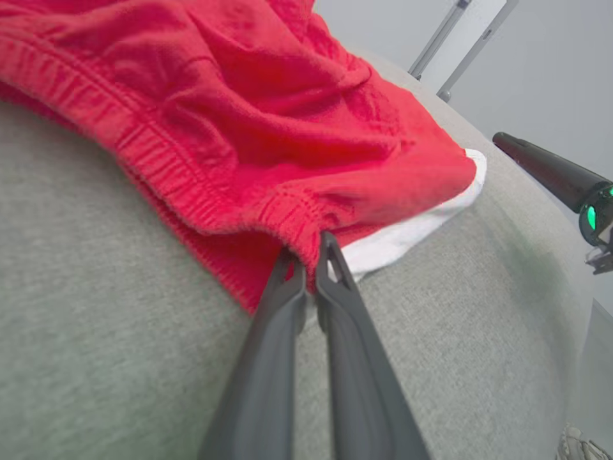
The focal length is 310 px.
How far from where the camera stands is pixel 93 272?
0.333 feet

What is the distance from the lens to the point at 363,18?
801 mm

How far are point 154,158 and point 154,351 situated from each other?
6.6 centimetres

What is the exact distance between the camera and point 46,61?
103 millimetres

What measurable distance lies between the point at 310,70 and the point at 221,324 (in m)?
0.14

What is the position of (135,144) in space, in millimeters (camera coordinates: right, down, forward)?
(-60, -30, 111)

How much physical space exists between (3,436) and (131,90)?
108 millimetres

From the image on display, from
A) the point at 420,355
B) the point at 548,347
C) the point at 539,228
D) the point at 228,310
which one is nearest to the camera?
the point at 228,310

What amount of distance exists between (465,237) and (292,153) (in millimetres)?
152

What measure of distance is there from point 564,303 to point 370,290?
0.703ft

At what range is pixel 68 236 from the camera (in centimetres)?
10.4

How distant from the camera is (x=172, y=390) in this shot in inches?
3.72

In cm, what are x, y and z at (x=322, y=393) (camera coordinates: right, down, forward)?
(0.6, 5.9, 11.4)

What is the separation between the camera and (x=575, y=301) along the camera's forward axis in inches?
10.40

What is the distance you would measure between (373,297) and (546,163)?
0.17 metres

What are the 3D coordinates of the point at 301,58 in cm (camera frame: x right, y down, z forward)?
(-0.3, -8.9, 15.9)

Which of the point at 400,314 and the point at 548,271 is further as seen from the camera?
the point at 548,271

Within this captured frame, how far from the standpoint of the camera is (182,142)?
0.391 feet

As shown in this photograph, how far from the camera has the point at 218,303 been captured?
0.378 ft

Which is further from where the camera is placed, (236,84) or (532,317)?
(532,317)

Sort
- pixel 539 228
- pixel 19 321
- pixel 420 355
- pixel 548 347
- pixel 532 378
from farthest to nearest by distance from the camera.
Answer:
1. pixel 539 228
2. pixel 548 347
3. pixel 532 378
4. pixel 420 355
5. pixel 19 321

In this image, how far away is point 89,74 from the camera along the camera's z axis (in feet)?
0.35

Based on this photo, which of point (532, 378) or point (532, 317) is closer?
point (532, 378)
